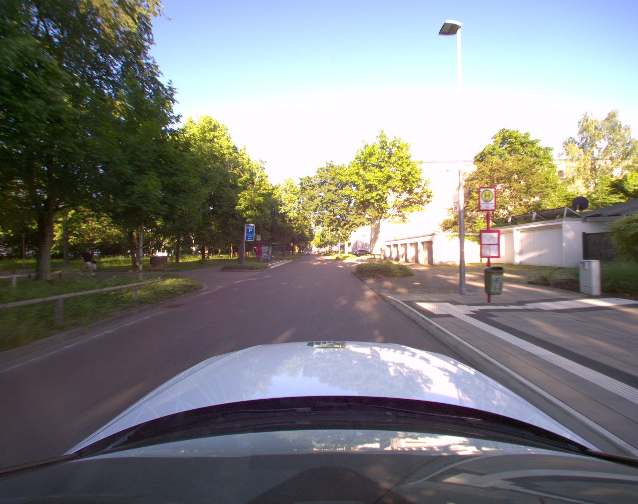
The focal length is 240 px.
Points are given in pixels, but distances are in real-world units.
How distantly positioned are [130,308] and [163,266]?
15.4 metres

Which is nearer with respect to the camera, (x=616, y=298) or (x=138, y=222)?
(x=616, y=298)

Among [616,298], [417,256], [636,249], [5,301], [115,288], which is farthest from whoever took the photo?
[417,256]

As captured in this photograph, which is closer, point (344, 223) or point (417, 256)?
point (417, 256)

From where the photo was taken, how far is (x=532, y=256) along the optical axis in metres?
14.2

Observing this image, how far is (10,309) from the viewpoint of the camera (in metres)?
5.00

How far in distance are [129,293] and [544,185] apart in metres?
30.2

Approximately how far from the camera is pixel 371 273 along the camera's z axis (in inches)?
512

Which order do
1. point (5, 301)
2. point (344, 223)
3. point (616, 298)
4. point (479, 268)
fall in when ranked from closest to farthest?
point (5, 301) < point (616, 298) < point (479, 268) < point (344, 223)

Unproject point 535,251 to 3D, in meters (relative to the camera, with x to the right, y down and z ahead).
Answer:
(12.42, 0.07, 13.98)

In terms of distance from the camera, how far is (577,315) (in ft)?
16.9

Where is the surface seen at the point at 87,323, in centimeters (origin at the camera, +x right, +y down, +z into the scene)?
(-538, 164, 544)

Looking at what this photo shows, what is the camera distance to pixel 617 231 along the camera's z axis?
8.58 meters

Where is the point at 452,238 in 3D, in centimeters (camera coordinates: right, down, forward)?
(983, -88, 1815)

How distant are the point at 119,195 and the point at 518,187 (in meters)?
27.9

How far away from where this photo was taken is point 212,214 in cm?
2492

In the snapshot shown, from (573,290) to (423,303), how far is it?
4.78 m

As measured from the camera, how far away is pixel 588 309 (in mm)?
5489

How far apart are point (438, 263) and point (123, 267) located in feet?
91.6

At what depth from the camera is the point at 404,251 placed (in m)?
26.1

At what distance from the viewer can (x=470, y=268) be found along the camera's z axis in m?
15.2

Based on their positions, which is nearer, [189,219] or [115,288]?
[115,288]

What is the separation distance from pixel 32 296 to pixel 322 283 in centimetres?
938
